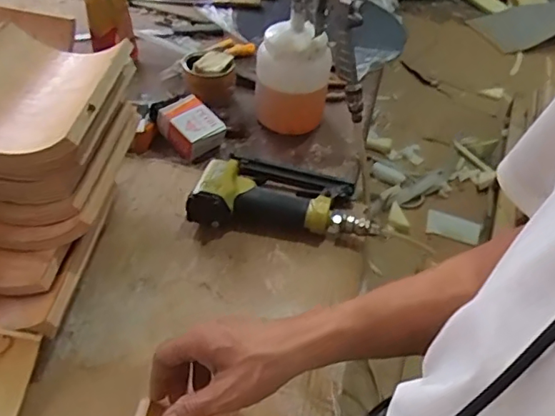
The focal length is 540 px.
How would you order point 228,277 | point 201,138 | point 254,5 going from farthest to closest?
point 254,5 > point 201,138 > point 228,277

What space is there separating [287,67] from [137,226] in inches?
12.21

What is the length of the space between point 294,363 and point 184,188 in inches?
13.59

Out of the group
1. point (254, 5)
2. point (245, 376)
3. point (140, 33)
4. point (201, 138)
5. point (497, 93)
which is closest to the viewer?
point (245, 376)

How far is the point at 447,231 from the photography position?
174.3cm

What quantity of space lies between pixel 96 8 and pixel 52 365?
1.837 feet

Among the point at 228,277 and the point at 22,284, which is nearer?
the point at 22,284

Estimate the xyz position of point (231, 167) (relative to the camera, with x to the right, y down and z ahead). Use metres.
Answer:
(-0.058, -0.051, 0.684)

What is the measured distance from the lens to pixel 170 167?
0.732 meters

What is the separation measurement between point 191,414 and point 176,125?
0.440 meters

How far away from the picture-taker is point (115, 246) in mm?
636

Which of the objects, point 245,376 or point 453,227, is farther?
point 453,227

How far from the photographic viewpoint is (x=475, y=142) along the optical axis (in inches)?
80.55

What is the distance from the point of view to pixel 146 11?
40.86 inches

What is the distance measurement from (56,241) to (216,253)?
17.6 centimetres

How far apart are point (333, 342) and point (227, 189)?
289 mm

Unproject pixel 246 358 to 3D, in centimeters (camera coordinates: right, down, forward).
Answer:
(-2.3, 11.0, 39.5)

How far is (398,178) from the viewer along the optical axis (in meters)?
1.886

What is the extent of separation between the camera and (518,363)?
0.210 meters

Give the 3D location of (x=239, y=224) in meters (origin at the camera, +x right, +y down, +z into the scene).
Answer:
(-0.046, 0.020, 0.650)

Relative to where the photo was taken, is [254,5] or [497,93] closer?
[254,5]

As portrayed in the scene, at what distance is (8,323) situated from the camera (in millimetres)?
495

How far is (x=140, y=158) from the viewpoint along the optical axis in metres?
0.740
